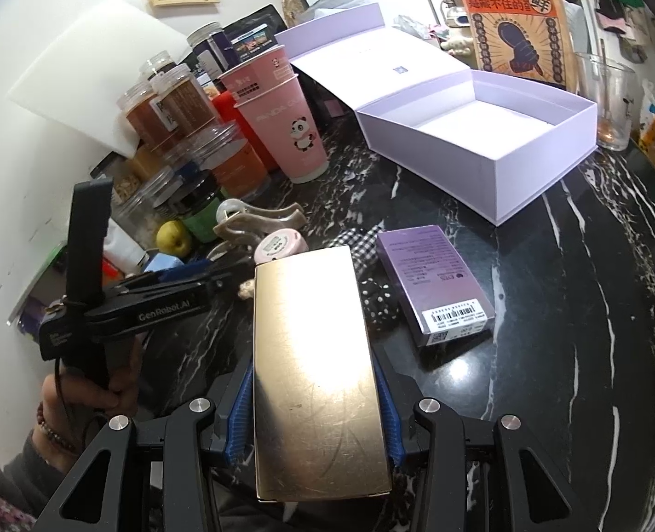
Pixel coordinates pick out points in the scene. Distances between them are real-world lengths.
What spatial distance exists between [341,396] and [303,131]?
310 mm

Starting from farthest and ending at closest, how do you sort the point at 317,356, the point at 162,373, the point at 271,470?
1. the point at 162,373
2. the point at 317,356
3. the point at 271,470

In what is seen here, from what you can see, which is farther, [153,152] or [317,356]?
[153,152]

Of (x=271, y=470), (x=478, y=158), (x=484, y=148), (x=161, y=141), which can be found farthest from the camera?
(x=161, y=141)

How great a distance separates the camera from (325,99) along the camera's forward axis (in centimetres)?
49.2

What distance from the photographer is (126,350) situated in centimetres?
15.8

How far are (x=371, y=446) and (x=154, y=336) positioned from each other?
30.0cm

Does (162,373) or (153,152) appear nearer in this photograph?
(162,373)

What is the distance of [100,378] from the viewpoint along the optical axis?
141mm

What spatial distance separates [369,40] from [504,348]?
0.52m

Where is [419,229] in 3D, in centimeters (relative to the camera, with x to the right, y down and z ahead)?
(6.9, -2.8, 20.3)

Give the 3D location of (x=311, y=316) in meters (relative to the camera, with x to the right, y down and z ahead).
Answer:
(-0.006, 0.019, 0.106)

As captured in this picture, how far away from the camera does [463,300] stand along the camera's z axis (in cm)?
15.1

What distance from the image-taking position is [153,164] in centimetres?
36.5

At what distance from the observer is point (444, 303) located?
15.1 cm

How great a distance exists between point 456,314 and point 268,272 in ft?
0.34

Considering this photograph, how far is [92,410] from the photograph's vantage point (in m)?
0.14

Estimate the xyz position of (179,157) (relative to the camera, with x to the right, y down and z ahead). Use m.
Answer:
(-0.218, -0.164, 0.357)

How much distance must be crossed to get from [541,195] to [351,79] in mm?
301

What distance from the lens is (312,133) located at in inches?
12.85

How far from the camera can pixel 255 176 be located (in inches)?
14.89

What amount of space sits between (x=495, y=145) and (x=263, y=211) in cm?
27.4
